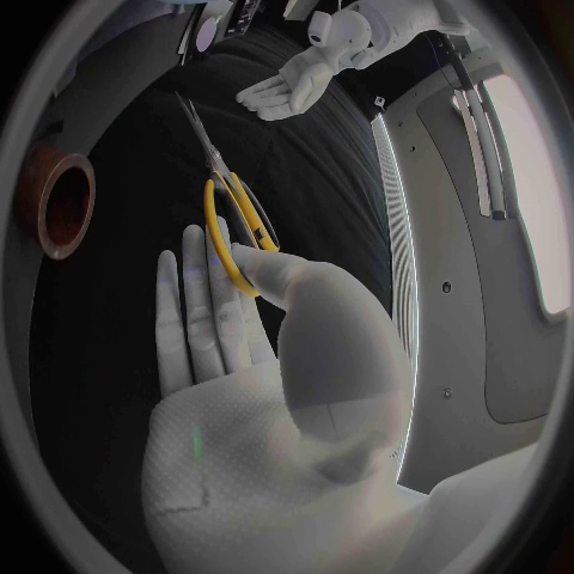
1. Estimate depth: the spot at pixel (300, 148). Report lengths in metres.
0.823
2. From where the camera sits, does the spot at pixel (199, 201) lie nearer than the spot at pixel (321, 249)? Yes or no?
yes
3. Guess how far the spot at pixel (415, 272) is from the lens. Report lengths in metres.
1.106
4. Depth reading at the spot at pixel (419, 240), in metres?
1.114
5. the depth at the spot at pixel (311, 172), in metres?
0.848
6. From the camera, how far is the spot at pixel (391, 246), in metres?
1.360
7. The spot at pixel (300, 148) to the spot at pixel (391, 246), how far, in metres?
1.164
